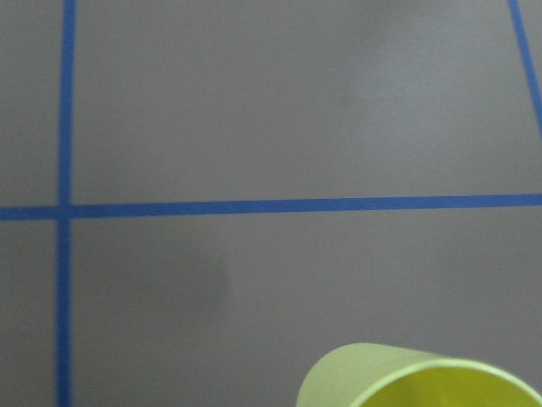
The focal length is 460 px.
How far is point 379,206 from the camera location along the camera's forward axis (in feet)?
1.165

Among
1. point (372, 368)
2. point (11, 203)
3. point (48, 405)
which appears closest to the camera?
point (372, 368)

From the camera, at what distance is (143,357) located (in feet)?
1.004

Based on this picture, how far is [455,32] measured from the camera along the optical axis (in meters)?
0.399

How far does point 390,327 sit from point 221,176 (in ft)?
0.541

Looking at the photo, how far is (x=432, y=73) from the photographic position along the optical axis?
1.268 feet

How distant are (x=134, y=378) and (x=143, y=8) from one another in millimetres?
277

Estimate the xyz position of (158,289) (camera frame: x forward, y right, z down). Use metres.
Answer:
(0.318, -0.077, 0.059)

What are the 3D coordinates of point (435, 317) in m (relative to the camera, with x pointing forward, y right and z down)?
(0.341, 0.121, 0.084)

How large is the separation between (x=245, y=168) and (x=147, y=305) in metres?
0.119

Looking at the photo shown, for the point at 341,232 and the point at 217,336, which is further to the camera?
the point at 341,232

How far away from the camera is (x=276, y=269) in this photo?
332 mm

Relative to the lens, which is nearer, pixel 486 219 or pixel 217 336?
pixel 217 336

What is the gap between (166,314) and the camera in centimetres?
31.4

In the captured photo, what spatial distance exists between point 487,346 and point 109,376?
0.882 feet

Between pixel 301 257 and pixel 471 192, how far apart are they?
0.488 ft

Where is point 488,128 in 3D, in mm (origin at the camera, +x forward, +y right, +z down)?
(383, 180, -62)

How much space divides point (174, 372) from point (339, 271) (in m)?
0.134

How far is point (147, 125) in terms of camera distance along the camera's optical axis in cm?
34.4

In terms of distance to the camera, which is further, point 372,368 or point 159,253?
point 159,253

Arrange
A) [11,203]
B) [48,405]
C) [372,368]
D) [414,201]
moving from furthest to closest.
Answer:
[414,201] → [11,203] → [48,405] → [372,368]

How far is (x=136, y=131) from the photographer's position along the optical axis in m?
0.342

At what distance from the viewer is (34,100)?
0.338 meters
